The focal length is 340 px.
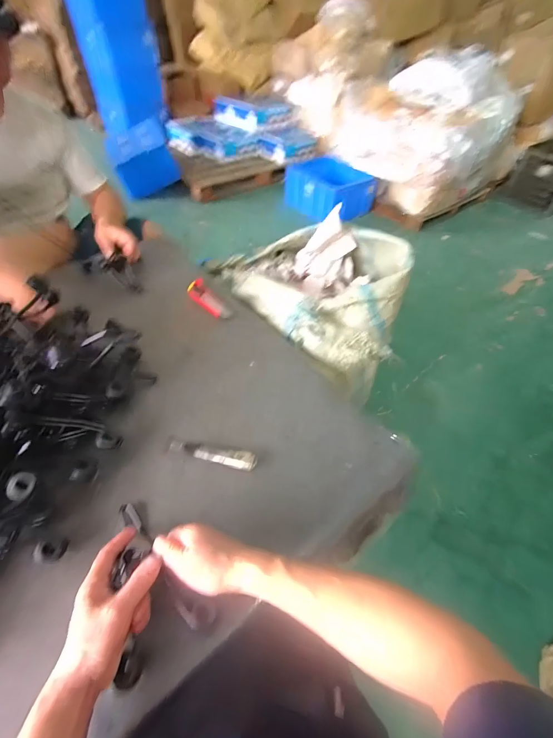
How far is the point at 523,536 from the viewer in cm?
117.9

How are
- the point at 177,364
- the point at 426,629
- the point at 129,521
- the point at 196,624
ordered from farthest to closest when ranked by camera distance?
the point at 177,364, the point at 129,521, the point at 196,624, the point at 426,629

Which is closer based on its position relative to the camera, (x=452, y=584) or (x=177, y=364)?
(x=177, y=364)

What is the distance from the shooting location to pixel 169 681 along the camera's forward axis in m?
0.380

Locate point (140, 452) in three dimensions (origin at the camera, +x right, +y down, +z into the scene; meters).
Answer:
(-0.222, 0.137, 0.549)

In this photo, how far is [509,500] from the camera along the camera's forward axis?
1.222m

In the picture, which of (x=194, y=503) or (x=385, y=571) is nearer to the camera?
(x=194, y=503)

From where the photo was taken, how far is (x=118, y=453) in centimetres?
53.9

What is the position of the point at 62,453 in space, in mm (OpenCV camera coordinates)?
(-339, 134, 533)

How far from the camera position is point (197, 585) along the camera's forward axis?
37.1cm

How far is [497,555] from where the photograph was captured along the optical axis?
45.09 inches

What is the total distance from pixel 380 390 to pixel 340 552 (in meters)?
1.263

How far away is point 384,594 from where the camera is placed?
0.335 m

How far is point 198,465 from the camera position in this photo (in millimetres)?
541

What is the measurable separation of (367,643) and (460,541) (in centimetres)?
106.9

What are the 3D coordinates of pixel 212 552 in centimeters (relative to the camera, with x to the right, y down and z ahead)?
(-7.2, 20.9, 38.2)

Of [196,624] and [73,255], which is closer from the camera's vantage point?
[196,624]

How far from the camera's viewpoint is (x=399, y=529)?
111.5 centimetres

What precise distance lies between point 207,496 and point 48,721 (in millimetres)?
266

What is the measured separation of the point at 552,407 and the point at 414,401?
2.412ft

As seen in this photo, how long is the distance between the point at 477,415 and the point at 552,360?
770 millimetres

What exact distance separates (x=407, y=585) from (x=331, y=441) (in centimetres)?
80.0

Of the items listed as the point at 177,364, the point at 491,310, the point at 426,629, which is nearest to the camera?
the point at 426,629
